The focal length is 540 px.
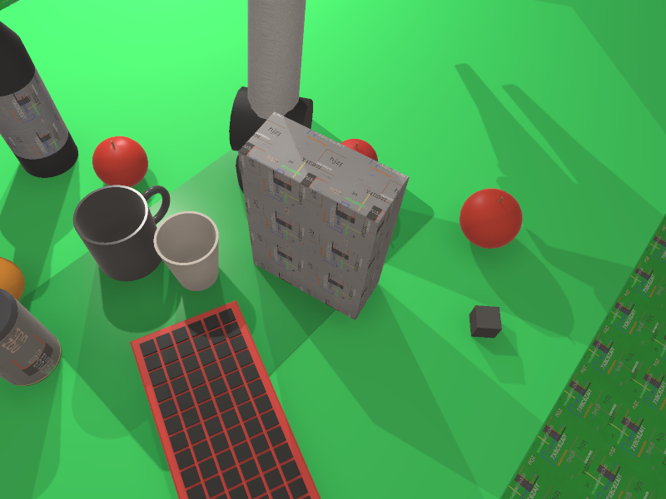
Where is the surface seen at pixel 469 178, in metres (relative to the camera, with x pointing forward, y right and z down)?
(0.796, 0.200, -0.105)

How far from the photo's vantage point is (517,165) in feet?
2.67

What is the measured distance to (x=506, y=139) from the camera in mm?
839

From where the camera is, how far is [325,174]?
0.50 metres

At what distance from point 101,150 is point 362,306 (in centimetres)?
39.3

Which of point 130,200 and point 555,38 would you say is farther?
point 555,38

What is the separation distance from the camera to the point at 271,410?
591mm

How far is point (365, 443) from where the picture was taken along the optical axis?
23.50 inches

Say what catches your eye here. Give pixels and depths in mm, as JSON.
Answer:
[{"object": "cup", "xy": [187, 246], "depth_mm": 676}, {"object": "box", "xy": [319, 212], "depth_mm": 518}, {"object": "cube", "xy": [484, 321], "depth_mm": 648}, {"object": "mug", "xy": [116, 223], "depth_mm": 699}]

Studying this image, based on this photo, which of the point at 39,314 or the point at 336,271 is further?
the point at 39,314

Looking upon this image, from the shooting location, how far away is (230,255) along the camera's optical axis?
2.312 feet

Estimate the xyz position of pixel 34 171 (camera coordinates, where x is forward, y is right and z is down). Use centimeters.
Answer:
(74.0, -40.8, -10.7)

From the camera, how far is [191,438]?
0.57 m

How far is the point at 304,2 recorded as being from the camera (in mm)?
569

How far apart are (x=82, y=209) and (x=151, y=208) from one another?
0.375 feet

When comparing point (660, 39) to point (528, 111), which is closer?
point (528, 111)

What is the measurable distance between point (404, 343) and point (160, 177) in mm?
409

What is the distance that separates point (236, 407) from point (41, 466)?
0.21m
